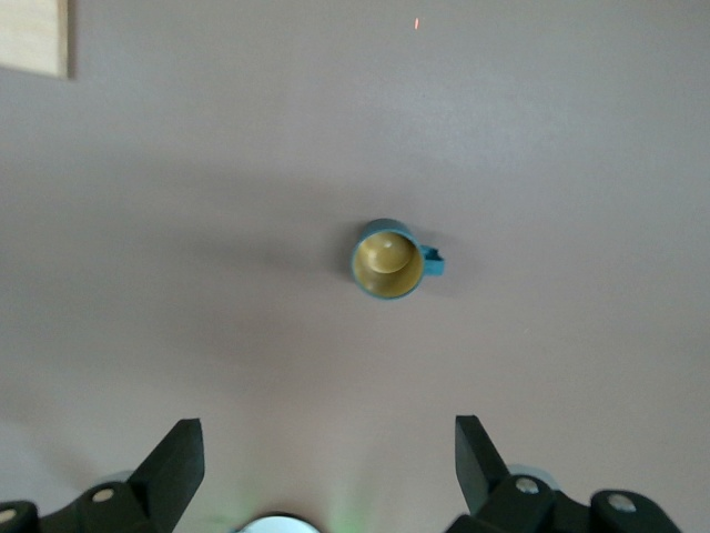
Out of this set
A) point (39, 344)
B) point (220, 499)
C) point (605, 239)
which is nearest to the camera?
point (605, 239)

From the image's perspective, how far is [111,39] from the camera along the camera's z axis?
0.517 m

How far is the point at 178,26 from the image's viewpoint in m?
0.510

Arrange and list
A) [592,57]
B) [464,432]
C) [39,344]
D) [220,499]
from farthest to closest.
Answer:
[220,499] → [39,344] → [592,57] → [464,432]

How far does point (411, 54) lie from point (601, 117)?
240mm

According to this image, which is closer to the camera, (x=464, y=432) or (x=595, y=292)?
(x=464, y=432)

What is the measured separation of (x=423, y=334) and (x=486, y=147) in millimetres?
260

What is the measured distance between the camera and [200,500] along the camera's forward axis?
696mm

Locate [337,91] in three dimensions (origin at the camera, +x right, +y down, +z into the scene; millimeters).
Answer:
(-24, -214, 519)

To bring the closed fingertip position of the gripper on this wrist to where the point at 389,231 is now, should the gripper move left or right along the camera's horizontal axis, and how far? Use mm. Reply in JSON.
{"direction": "right", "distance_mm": 49}

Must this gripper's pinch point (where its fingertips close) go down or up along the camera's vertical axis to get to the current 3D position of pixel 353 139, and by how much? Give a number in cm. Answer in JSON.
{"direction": "up", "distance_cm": 22.0}

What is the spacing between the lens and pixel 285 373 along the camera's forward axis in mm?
625

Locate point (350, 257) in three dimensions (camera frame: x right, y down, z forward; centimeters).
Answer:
(-1.0, -1.5, 57.4)

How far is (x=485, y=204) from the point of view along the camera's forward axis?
0.545 metres

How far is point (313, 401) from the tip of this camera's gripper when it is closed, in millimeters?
494

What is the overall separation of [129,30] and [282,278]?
0.355 meters

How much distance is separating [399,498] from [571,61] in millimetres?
654

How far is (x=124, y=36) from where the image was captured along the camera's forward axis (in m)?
0.516

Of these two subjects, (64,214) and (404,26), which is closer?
(404,26)

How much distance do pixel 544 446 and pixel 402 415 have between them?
0.217 m

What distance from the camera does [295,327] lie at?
0.605 meters

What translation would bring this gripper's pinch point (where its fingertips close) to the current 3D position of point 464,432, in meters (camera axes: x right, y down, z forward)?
(0.045, -0.006, -0.025)

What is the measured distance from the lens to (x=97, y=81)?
1.743 feet

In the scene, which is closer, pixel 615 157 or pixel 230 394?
pixel 615 157

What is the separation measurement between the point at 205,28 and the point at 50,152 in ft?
0.868

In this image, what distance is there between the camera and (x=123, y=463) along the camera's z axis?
2.250 ft

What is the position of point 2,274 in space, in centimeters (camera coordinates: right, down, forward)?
(-50.9, 0.9, 61.0)
